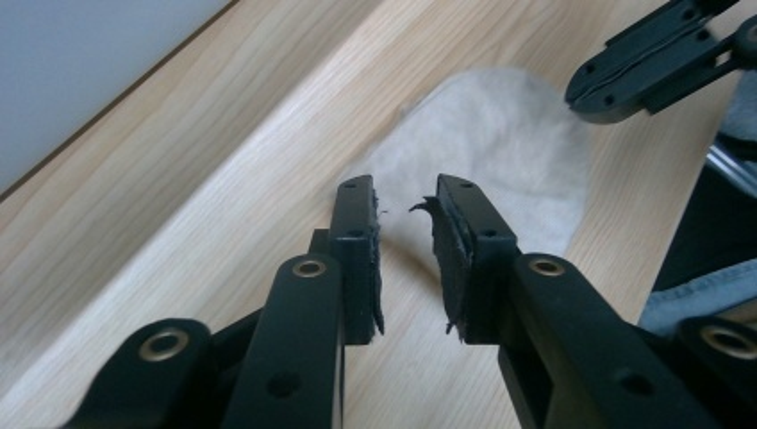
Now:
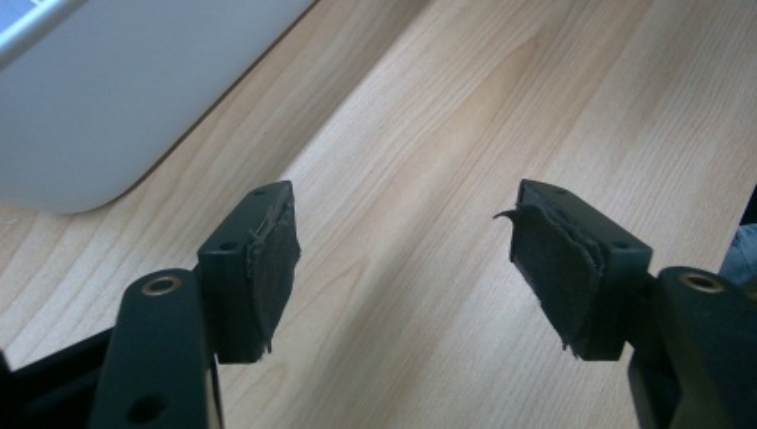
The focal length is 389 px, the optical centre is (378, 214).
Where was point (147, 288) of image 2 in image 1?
on the gripper
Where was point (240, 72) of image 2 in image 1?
[59, 141]
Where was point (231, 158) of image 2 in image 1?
[39, 257]
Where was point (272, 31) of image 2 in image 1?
[107, 90]
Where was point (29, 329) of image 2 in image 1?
out of view
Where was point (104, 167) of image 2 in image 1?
out of view
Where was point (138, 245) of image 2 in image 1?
out of view
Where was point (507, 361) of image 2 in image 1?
out of view
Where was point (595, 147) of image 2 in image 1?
hidden
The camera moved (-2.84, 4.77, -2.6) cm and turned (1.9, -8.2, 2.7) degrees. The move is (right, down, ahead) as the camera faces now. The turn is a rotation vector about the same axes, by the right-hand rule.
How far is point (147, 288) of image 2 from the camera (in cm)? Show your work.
In image 1: it moves with the camera, so can't triangulate
Estimated depth ≈ 6.9 cm
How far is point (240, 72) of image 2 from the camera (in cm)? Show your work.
In image 1: (59, 141)
Lens distortion: small
Corrected for the turn = (59, 141) rotated by (-1.9, 8.2, -2.7) degrees = (142, 173)
Parallax in y = 173 − 72 = 101 px
Pixels from centre = 173 − 214 = -41 px
Depth = (focal length × move down − pixels from centre × move ahead) / parallax = (389 × 4.77 − (-41) × (-2.6)) / 101 = (1855.53 − 106.6) / 101 = 1748.93 / 101 = 17.3 cm
